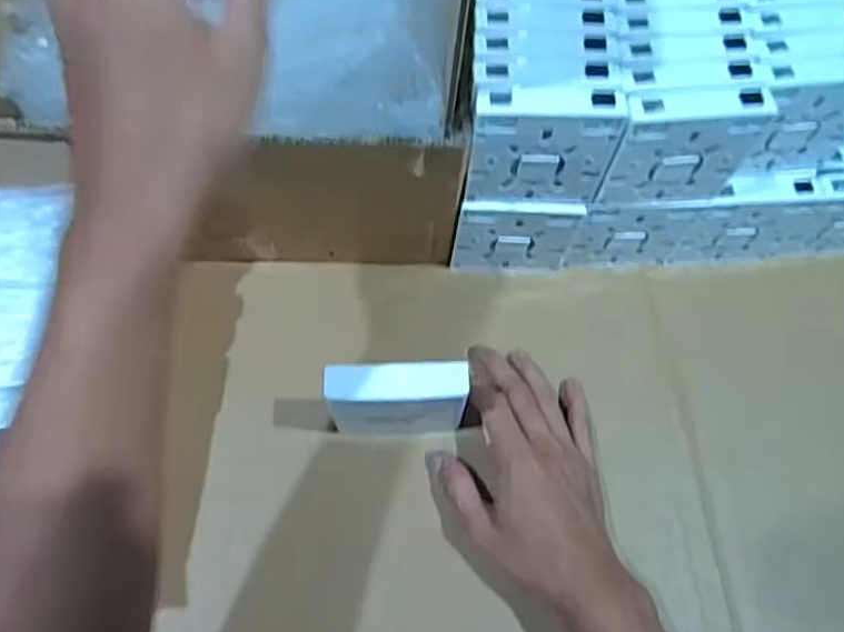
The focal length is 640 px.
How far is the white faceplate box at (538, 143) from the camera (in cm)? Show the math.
Endpoints: (470, 140), (621, 140)
True size ≈ 9.3 cm
Size in the image = 621 - 470 = 151 px
Depth = focal length · true size / size in the image = 640 · 9.3 / 151 = 39.4 cm
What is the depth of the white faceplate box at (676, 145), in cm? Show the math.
Endpoints: (597, 201), (774, 101)
True size ≈ 12.8 cm
Size in the image = √((774 - 597)² + (201 - 101)²) = 203 px
Depth = focal length · true size / size in the image = 640 · 12.8 / 203 = 40.4 cm
